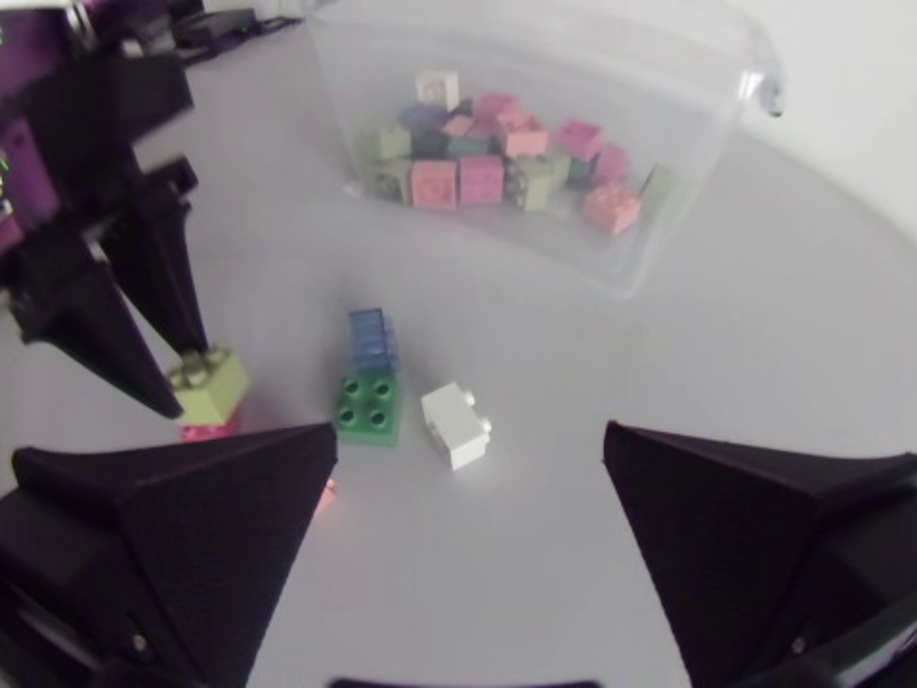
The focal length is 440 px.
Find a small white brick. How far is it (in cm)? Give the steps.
Pixel: (461, 425)
Edges: (435, 436), (476, 412)
Apparent size = sqrt((476 - 435)^2 + (436 - 412)^2) = 48 px
True size ≈ 2.3 cm
Depth = focal length * true size / apparent size = 440 * 2.3 / 48 = 21.1 cm
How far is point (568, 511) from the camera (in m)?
0.203
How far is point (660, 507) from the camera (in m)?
0.074
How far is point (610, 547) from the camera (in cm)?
19.1
